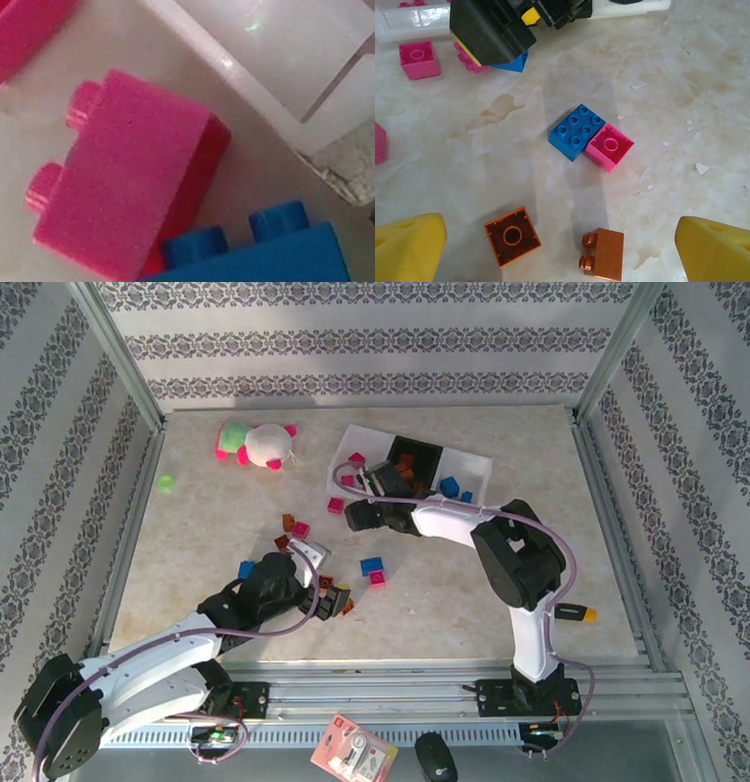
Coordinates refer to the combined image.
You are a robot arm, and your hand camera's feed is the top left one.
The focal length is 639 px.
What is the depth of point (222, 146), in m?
0.126
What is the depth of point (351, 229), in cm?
12.5
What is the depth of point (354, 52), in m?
0.089
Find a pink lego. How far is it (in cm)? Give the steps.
Pixel: (128, 177)
Edge pixels: (80, 266), (166, 92)
Size in the image = √((166 − 80)² + (266 − 92)²) = 194 px
Actual size ≈ 3.1 cm
Distance from the camera = focal length × actual size ÷ size in the image = 639 × 3.1 ÷ 194 = 10.2 cm
